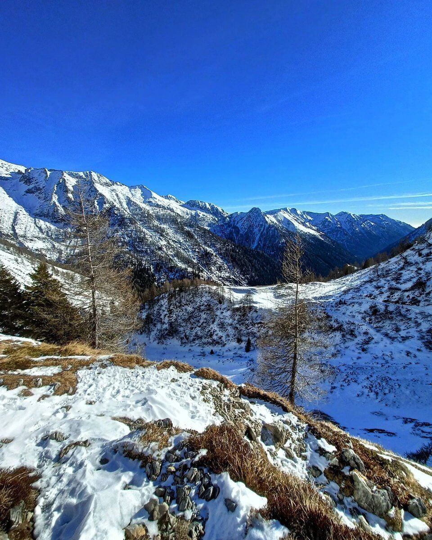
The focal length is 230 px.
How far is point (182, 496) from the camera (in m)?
4.04
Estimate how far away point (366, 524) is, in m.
4.26
